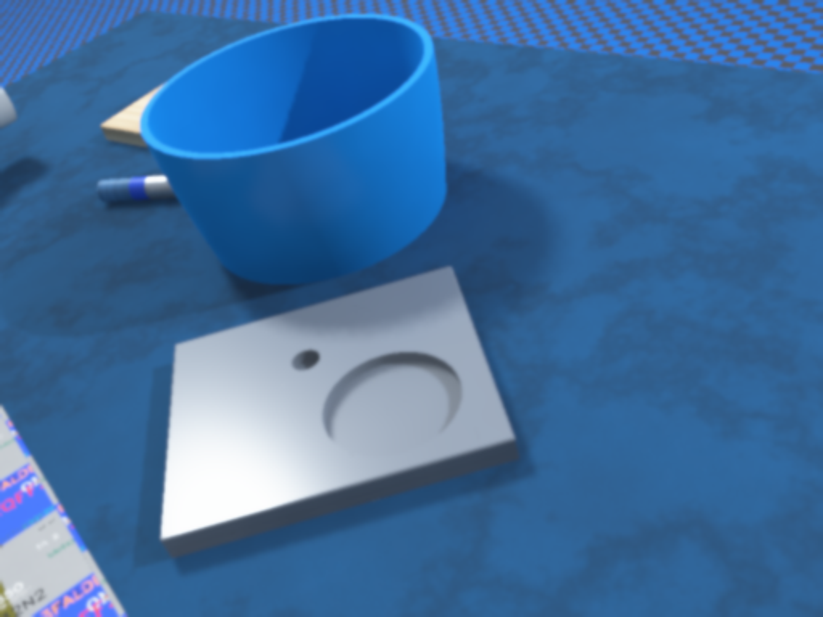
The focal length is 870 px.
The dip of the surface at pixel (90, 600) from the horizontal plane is 0 deg.
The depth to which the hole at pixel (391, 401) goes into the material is 0.004 m.
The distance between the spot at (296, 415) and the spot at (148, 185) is 0.189 m.
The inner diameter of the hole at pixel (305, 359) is 0.010 m.
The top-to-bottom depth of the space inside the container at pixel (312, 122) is 0.057 m.
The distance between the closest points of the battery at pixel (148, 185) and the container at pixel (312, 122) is 0.028 m.
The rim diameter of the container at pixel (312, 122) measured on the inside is 0.109 m.
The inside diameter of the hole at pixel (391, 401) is 0.043 m.
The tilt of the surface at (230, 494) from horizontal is 0 deg.
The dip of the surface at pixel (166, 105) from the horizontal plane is 87 deg.
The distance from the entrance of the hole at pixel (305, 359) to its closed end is 0.005 m.
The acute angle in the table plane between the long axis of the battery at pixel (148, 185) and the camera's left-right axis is 14 deg.
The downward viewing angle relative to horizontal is 38 deg.
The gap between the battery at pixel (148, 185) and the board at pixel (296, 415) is 0.120 m.
